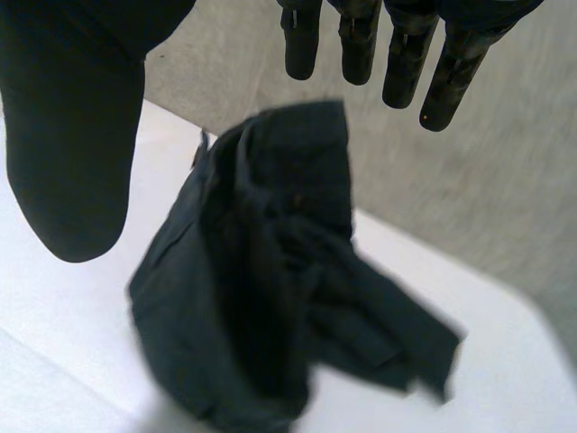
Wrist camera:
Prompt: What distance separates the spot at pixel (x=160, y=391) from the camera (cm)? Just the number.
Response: 25.2

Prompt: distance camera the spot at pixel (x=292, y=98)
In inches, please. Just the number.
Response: 26.6

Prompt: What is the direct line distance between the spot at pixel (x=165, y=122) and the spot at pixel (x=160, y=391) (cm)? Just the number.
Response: 57.7

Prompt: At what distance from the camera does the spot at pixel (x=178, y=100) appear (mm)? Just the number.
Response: 753

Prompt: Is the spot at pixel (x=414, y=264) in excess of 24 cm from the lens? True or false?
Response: True

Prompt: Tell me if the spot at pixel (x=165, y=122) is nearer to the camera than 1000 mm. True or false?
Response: True

